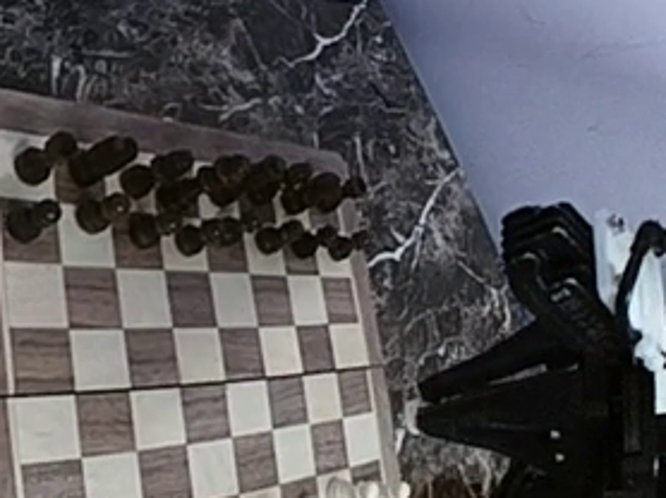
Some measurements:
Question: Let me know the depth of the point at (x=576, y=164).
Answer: ~77.3cm.

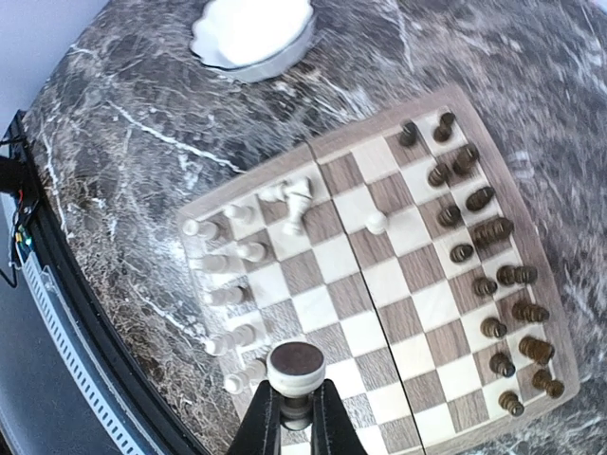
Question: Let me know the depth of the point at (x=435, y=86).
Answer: ~26.8cm.

